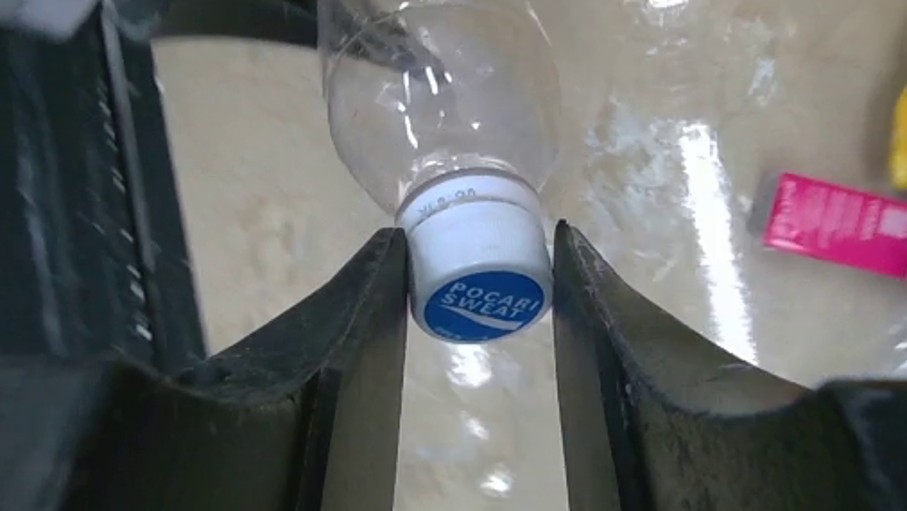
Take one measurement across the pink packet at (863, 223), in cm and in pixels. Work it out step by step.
True span ≈ 3.4 cm
Endpoints: (853, 266), (871, 194)
Span in pixels = √((871 - 853)² + (266 - 194)²) = 74 px
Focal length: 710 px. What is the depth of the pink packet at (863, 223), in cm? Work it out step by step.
Distance from the camera = focal length · true span / span in pixels = 710 · 3.4 / 74 = 32.6 cm
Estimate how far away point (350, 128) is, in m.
0.17
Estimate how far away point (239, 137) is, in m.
0.42
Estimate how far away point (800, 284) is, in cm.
35.9
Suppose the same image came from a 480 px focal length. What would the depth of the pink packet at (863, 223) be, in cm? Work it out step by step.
Distance from the camera = focal length · true span / span in pixels = 480 · 3.4 / 74 = 22.1 cm
